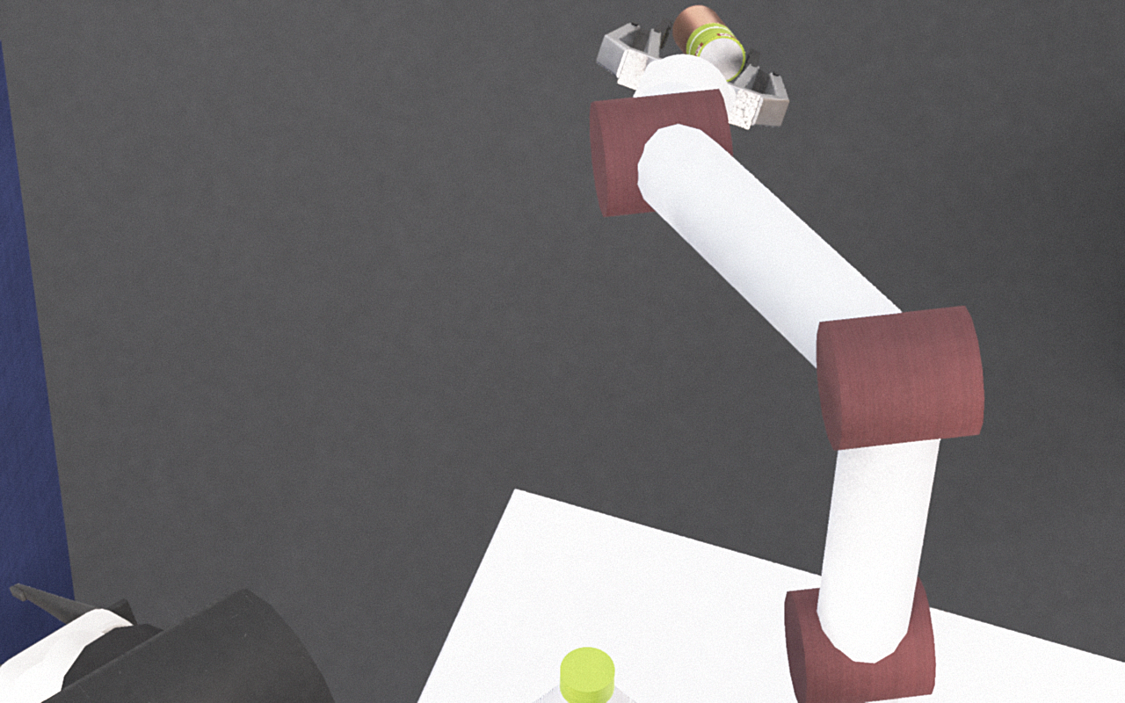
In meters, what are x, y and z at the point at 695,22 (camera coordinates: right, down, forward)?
(0.087, -0.216, 2.786)

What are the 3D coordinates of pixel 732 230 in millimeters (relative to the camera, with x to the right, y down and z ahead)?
(95, -67, 2369)

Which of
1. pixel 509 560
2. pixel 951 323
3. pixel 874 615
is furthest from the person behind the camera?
pixel 509 560

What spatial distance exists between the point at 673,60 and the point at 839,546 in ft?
1.35

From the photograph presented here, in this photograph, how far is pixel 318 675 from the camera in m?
2.10

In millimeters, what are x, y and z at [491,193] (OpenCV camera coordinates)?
(-66, -147, 3967)

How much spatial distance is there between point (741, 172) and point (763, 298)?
0.402 feet

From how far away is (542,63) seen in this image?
160.38 inches

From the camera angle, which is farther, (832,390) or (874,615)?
(874,615)

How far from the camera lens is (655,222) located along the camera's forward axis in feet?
12.95

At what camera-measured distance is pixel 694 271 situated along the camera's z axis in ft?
12.82

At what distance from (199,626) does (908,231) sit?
1.91 m

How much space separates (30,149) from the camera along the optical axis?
13.110 ft

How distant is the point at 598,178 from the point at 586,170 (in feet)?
4.81

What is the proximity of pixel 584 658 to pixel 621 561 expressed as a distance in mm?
432

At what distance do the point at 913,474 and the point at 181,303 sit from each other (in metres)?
1.70

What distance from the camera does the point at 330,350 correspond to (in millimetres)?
3844

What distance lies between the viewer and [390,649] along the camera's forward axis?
3633 mm

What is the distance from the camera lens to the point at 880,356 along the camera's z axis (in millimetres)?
2199

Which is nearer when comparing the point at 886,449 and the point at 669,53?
the point at 886,449

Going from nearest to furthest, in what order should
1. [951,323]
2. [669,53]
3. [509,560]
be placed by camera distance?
[951,323]
[509,560]
[669,53]

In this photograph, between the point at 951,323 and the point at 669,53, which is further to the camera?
the point at 669,53

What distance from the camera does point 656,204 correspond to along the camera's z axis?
2466 millimetres
